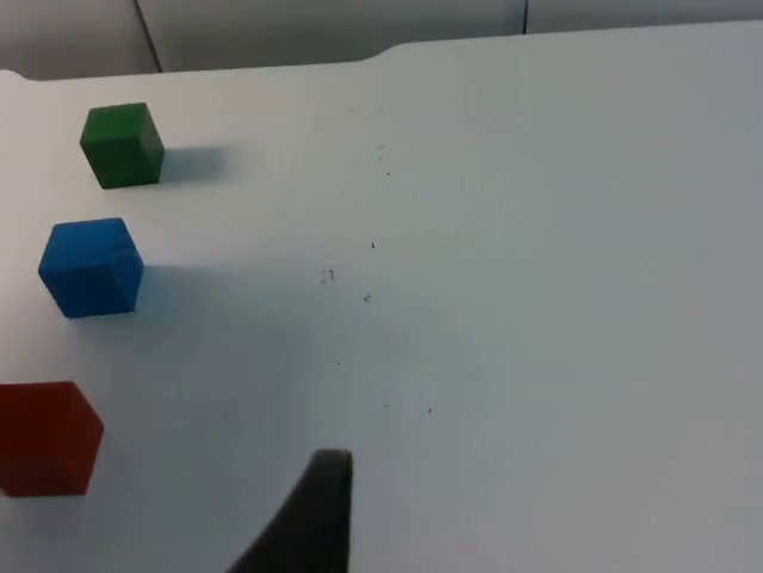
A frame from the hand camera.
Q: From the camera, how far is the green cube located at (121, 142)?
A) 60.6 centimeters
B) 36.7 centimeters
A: A
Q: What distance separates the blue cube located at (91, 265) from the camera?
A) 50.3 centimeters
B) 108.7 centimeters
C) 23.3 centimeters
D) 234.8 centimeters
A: A
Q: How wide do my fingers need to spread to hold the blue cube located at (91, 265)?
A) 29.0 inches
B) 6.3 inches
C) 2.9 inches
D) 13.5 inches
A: C
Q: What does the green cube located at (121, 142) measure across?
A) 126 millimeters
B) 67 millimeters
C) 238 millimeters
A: B
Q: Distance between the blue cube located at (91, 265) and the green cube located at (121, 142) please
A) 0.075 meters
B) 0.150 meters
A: B
